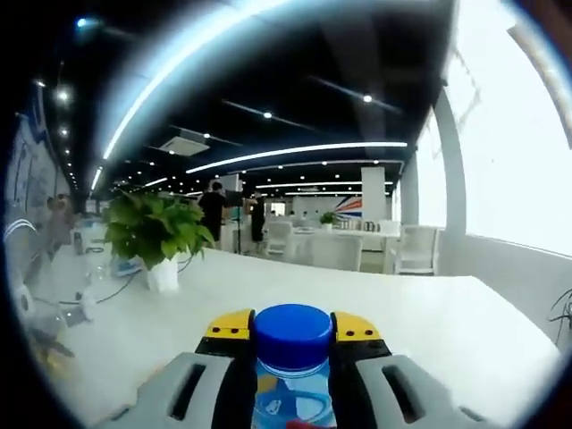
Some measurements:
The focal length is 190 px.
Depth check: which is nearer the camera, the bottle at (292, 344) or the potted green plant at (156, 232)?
The bottle
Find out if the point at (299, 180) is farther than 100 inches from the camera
Yes
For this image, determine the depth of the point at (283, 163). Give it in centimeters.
Roughly 465.4 centimeters
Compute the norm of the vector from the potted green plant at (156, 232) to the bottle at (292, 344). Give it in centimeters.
Roughly 51.7 centimeters
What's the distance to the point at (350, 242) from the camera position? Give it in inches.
Roughly 38.7 inches
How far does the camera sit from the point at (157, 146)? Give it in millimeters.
Roughly 3405 millimeters
